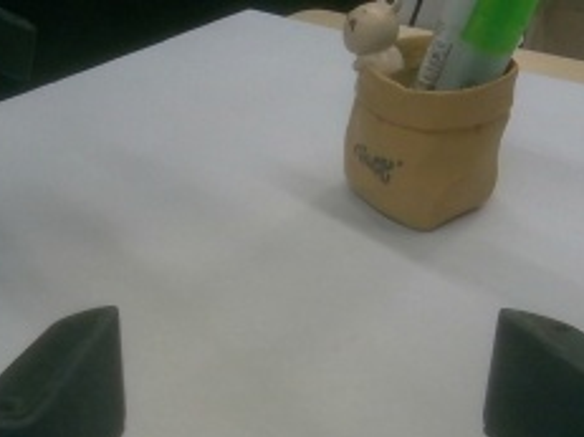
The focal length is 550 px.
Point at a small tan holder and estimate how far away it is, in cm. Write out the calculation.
Location: (423, 132)
Edge pixels: (349, 117), (495, 148)
Size in pixels = √((495 - 349)² + (148 - 117)²) = 149 px
Real size ≈ 7.6 cm
Distance = focal length × real size / size in pixels = 550 × 7.6 / 149 = 28.1 cm
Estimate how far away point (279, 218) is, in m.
0.318
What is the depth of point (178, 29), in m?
0.589
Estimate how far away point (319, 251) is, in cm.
29.2
